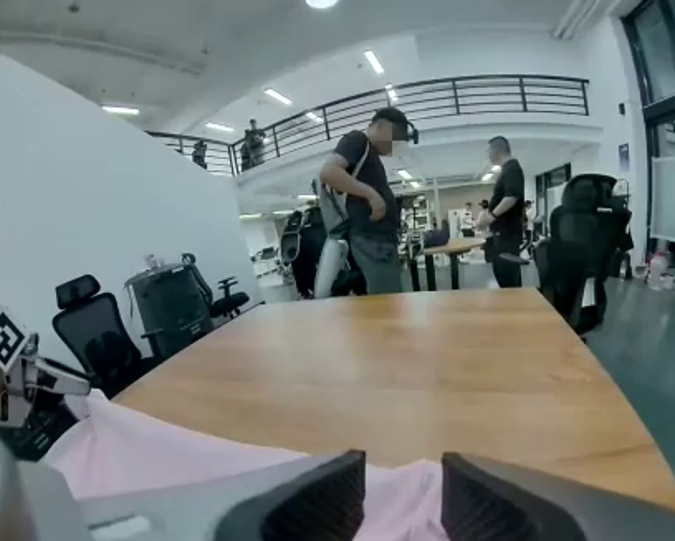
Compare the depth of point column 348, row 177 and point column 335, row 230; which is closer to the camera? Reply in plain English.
It looks like point column 348, row 177 is nearer.
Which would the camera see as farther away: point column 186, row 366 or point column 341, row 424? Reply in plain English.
Point column 186, row 366, by depth.
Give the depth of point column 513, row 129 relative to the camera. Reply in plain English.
371.1 centimetres or so.
